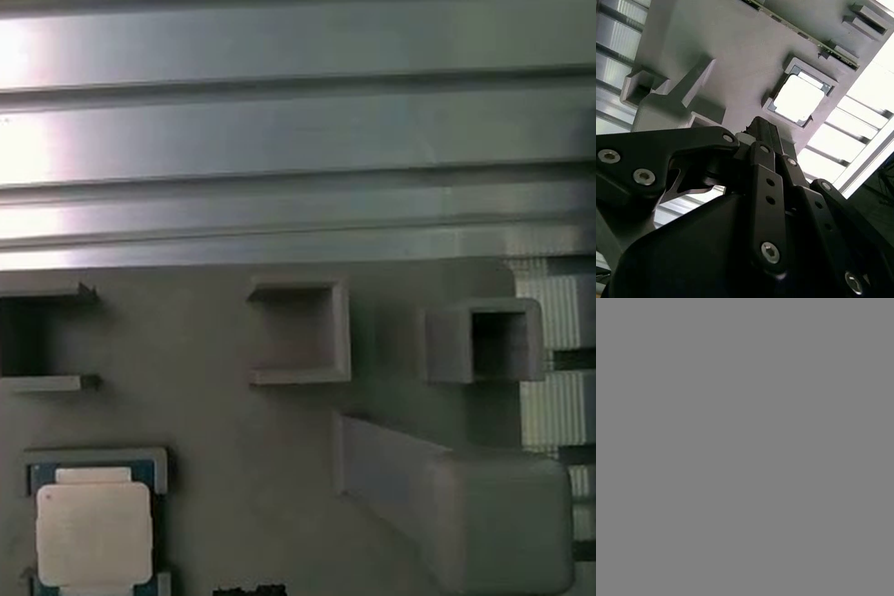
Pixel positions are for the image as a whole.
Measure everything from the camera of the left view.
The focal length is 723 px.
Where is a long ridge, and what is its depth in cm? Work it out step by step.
Location: (451, 502)
Edges: (436, 582), (462, 450)
Apparent size = sqrt((462 - 436)**2 + (582 - 450)**2) = 135 px
Real size ~ 2.9 cm
Distance = focal length * real size / apparent size = 723 * 2.9 / 135 = 15.5 cm
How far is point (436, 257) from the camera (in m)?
0.297
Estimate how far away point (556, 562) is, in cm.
14.8
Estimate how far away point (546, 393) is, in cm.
29.7
